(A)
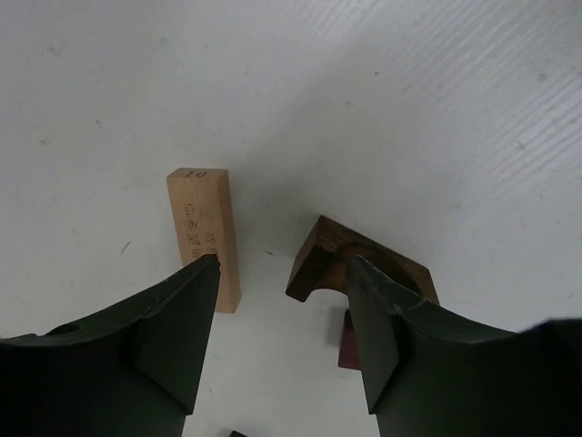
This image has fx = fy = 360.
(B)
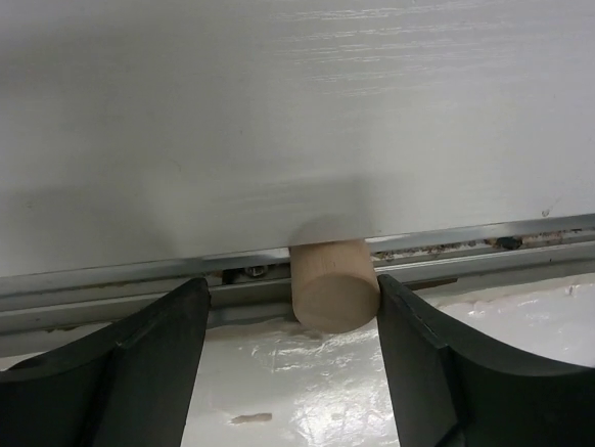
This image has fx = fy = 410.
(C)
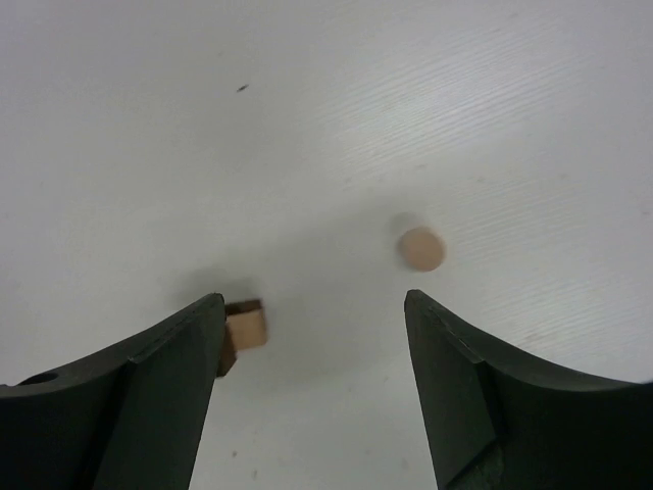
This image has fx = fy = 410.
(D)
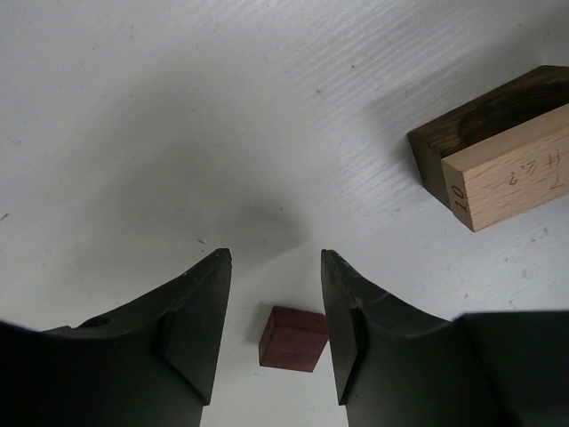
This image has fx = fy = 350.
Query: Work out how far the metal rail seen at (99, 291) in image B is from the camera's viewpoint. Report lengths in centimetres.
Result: 13.6 centimeters
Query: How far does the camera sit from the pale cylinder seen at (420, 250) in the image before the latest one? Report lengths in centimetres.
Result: 29.1 centimeters
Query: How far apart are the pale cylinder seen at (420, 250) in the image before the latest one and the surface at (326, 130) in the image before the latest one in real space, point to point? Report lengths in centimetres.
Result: 11.6 centimeters
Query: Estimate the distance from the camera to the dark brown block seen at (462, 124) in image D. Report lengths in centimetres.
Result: 13.1 centimeters
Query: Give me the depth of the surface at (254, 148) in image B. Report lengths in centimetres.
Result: 11.3 centimeters
